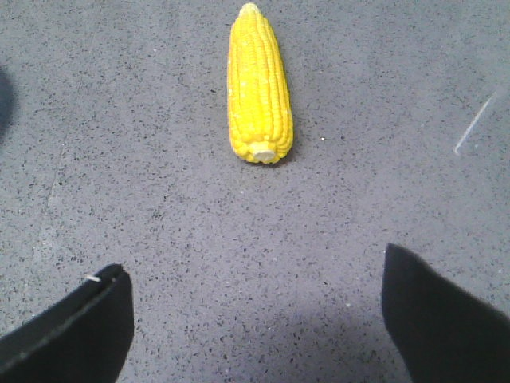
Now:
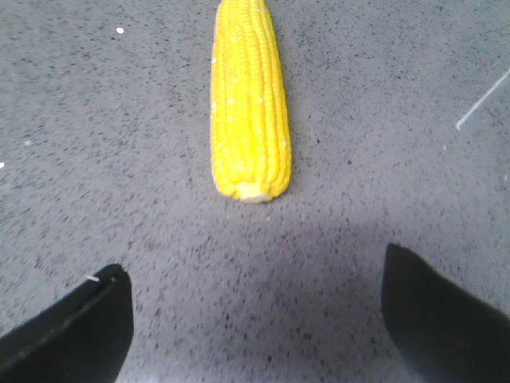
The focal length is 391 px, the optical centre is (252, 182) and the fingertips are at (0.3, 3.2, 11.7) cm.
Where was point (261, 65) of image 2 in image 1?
[266, 59]
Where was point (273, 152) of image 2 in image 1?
[277, 116]
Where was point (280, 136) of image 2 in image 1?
[282, 107]
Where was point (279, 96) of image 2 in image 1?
[281, 81]
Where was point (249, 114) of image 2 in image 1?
[258, 91]
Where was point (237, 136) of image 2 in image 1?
[248, 106]
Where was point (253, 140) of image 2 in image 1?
[261, 108]
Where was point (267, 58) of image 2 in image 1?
[271, 55]
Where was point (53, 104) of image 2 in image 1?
[104, 101]
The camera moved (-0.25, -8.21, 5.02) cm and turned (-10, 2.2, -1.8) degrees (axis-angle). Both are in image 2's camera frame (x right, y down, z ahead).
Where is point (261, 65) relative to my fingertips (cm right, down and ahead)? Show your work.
Same point in image 1: (266, 59)
Lens distortion: small
With the camera's turn undone = (266, 59) rotated by (10, -2.2, 1.8) degrees = (257, -21)
Shift in y = -21 - 65 = -86 px
Pixels from centre = -21 - 182 = -203 px
Depth = (focal length * move down - pixels from centre * move ahead) / shift = (391 * (-8.21) - (-203) * 5.02) / (-86) = (-3210.11 - (-1019.06)) / (-86) = -2191.05 / (-86) = 25.5 cm
Right of the camera = (x - centre x) * depth / focal length = (261 - 252) * 25.5 / 391 = 0.6 cm
Down from the camera = (y - centre y) * depth / focal length = (65 - 182) * 25.5 / 391 = -7.6 cm
From the fingertips = (right, down, depth) - fingertips = (0.6, -7.6, 25.5) - (0.3, 3.2, 11.7) = (0.3, -10.8, 13.8) cm
If I closed now, would that point be between the fingertips? no
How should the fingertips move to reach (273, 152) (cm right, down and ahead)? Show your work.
Same point in image 1: (277, 116)
Lens distortion: small
With the camera's turn undone = (277, 116) rotated by (10, -2.2, 1.8) degrees = (266, 44)
Shift in y = 44 - 152 = -108 px
Pixels from centre = 44 - 182 = -138 px
Depth = (focal length * move down - pixels from centre * move ahead) / shift = (391 * (-8.21) - (-138) * 5.02) / (-108) = (-3210.11 - (-692.76)) / (-108) = -2517.35 / (-108) = 23.3 cm
Right of the camera = (x - centre x) * depth / focal length = (273 - 252) * 23.3 / 391 = 1.3 cm
Down from the camera = (y - centre y) * depth / focal length = (152 - 182) * 23.3 / 391 = -1.8 cm
From the fingertips = (right, down, depth) - fingertips = (1.3, -1.8, 23.3) - (0.3, 3.2, 11.7) = (1.0, -5.0, 11.6) cm
If I closed now, would that point be between the fingertips? no
